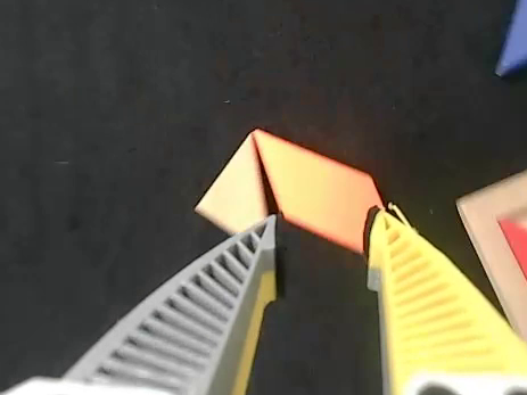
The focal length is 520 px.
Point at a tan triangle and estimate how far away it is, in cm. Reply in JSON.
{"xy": [233, 204], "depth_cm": 19.4}
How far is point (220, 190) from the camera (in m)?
0.196
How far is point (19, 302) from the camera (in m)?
0.199
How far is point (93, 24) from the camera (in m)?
0.224
